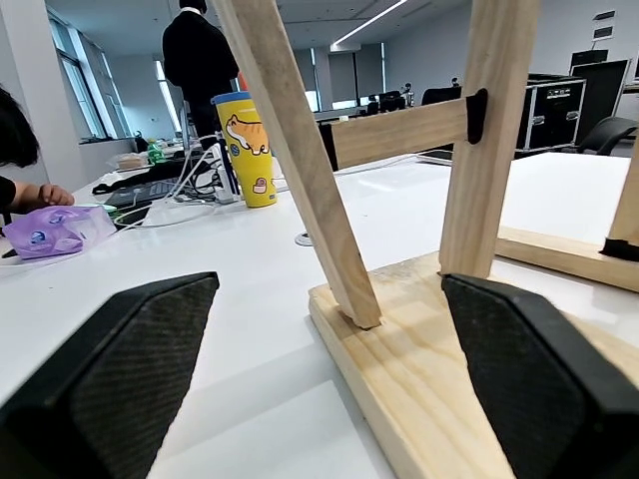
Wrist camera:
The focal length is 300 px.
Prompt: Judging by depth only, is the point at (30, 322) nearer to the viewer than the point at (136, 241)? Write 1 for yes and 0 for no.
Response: 1

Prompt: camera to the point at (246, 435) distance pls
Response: Roughly 0.162 metres.

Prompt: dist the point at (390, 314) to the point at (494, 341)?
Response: Roughly 0.133 metres.

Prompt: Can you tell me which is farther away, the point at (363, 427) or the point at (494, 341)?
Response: The point at (363, 427).

